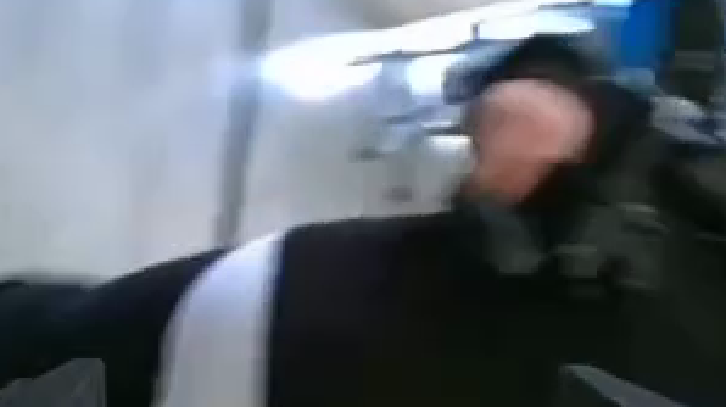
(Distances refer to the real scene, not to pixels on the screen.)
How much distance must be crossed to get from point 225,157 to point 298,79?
54.4cm

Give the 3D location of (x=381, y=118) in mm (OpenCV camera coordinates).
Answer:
(63, -348, 3329)

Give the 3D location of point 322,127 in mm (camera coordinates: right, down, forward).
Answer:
(-152, -267, 2848)

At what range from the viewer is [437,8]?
3.206m

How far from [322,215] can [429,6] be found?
997 mm

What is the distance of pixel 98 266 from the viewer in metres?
1.742

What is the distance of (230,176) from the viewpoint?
7.466 ft

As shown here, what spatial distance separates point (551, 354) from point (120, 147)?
1424 millimetres

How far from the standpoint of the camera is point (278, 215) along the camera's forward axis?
2.509 meters

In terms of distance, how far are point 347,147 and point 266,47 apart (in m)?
0.619

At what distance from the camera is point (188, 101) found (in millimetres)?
2132

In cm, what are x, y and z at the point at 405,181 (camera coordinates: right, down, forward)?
(17.2, -9.2, 350.6)

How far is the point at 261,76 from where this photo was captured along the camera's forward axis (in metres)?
2.488

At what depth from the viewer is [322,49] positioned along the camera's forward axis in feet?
9.537

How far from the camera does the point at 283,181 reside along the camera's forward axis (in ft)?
8.400

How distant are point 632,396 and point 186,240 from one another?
2028mm

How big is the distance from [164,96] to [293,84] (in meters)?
0.716

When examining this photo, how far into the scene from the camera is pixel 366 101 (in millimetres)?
3195
